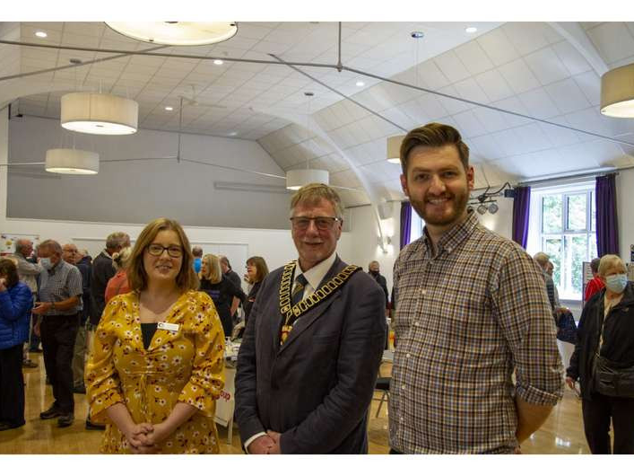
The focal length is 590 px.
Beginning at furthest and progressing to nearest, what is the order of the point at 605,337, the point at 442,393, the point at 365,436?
the point at 605,337
the point at 365,436
the point at 442,393

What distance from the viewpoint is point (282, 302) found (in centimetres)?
200

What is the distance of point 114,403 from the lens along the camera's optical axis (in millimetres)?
2288

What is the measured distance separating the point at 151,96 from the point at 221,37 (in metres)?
9.33

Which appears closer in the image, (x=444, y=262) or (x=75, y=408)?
(x=444, y=262)

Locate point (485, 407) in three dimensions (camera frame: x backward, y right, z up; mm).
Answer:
(-1560, 445, -446)

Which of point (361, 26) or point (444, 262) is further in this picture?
point (361, 26)

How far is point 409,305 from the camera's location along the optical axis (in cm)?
174

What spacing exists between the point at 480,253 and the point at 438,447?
21.2 inches

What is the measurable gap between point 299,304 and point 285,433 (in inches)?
16.0

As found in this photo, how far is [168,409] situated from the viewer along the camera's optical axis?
7.60 ft

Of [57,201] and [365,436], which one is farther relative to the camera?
[57,201]

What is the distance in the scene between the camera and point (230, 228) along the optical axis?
52.5 ft

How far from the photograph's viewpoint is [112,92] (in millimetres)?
12798

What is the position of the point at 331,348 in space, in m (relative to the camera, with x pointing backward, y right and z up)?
(-1.87, 0.05, -0.35)

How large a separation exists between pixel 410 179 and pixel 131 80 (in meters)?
11.4

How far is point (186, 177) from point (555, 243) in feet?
32.8

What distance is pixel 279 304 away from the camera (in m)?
2.01

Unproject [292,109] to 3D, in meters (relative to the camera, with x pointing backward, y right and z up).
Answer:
(-13.76, -0.56, 2.99)

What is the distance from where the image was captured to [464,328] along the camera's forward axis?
1.58 m

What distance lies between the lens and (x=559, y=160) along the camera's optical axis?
11.0 m

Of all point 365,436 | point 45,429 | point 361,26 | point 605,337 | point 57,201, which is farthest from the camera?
point 57,201

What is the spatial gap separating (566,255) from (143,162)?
10.9 metres
